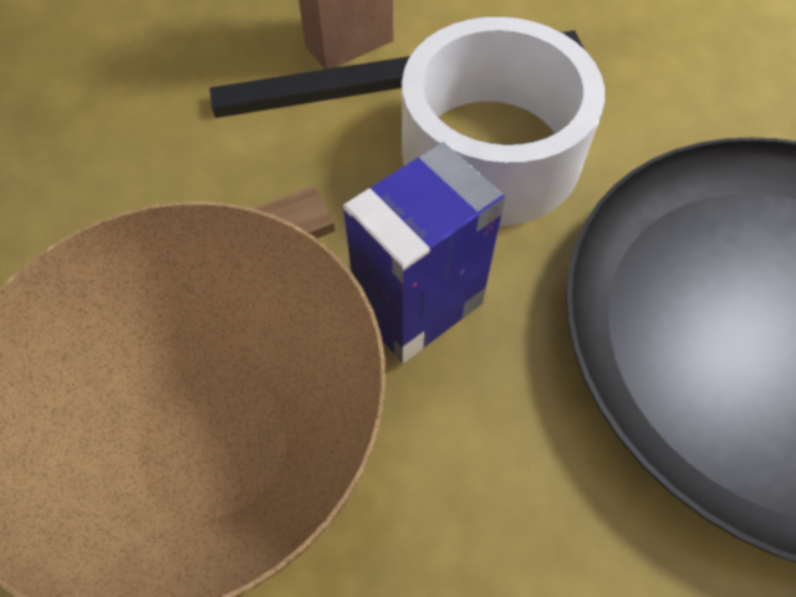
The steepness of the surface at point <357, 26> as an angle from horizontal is 90°.
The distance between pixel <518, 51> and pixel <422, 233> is 161 mm.
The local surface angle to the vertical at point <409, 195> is 90°.
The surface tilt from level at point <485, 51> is 90°.
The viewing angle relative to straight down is 30°.
